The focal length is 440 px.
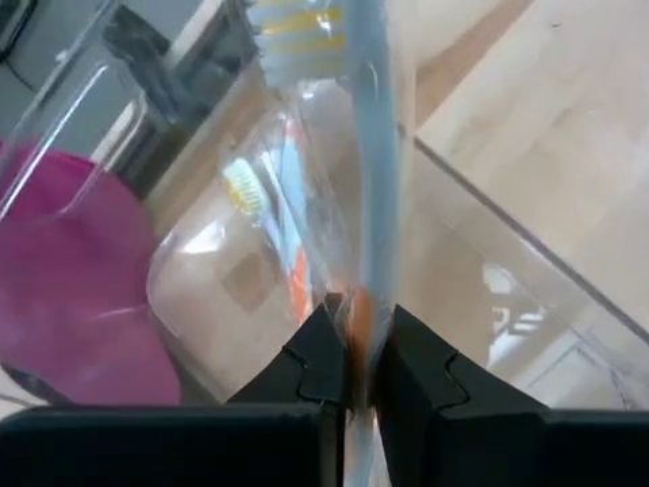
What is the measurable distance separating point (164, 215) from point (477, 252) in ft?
0.567

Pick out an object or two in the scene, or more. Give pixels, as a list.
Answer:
- pink sheet (58,276)
- wrapped toothbrush (363,165)

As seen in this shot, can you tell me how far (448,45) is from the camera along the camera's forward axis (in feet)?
0.698

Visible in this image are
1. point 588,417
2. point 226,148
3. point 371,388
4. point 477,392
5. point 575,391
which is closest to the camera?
point 588,417

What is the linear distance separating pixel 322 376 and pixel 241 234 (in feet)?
0.593

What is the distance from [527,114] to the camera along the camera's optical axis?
203 millimetres

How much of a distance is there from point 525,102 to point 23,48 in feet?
5.393

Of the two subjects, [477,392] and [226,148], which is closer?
[477,392]

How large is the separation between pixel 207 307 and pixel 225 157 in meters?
0.084

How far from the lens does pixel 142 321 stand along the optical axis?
9.83 inches

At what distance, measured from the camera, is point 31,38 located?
4.411 feet

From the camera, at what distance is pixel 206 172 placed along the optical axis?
245mm

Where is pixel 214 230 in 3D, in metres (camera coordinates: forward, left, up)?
(0.244, 0.062, 0.007)

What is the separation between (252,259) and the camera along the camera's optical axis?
0.780 feet

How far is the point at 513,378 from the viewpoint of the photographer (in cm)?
20.2

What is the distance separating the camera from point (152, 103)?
0.772 ft

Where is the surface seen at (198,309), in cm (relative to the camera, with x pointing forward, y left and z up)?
(24.6, 7.1, -3.7)
